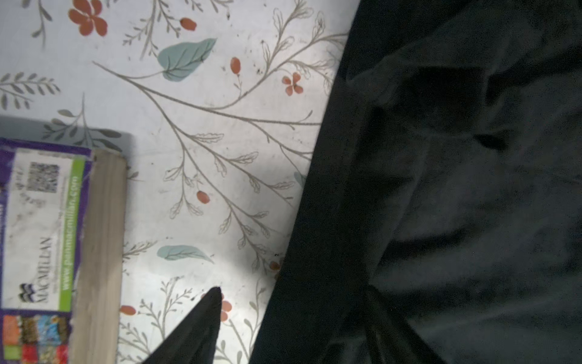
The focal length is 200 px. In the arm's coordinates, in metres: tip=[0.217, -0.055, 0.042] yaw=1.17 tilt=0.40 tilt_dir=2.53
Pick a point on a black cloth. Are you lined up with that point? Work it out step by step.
Black cloth: at (441, 206)
Where the gripper would land: (284, 266)
Offset right in the image ~ 0.084 m
Offset up in the image ~ 0.037 m
Image right, in the arm's axes = (cos(yaw), sin(yaw)) = (cos(1.17), sin(1.17)) = (0.390, 0.921)
Image up, in the arm's axes = (-sin(yaw), cos(yaw)) = (-0.921, 0.390)
Move = offset right * image right + offset up * image up = 0.084 * (0.390, 0.921) + 0.037 * (-0.921, 0.390) = (-0.001, 0.092) m
Goal = tip + move = (0.217, -0.055) + (-0.001, 0.092) = (0.216, 0.037) m
Length of the move = sqrt((-0.001)**2 + 0.092**2) = 0.092 m
Lined up (within 0.02 m)? 0.092 >= 0.02, so no
